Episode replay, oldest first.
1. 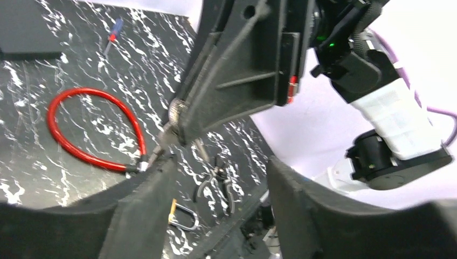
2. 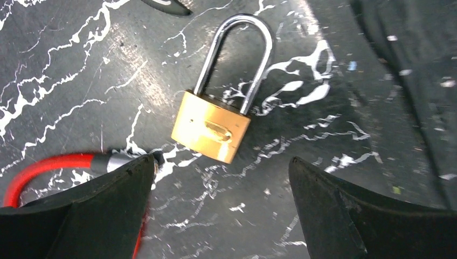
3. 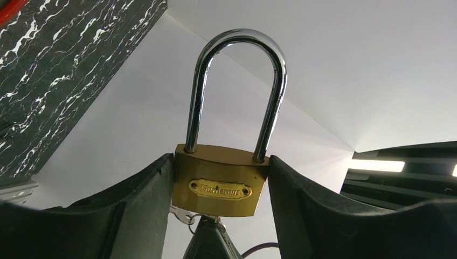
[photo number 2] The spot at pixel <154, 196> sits 0.24 m from the camera.
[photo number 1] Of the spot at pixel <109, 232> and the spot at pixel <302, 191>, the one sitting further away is the spot at pixel <302, 191>.
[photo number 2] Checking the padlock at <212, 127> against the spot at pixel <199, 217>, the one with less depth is the padlock at <212, 127>.
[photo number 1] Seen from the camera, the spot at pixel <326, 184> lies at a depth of 0.48 m.
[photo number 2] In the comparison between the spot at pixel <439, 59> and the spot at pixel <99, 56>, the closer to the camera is the spot at pixel <439, 59>.
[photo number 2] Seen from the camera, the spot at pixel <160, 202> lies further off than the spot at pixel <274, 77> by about 0.06 m.
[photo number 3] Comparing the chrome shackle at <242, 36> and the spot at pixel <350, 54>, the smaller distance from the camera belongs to the chrome shackle at <242, 36>.
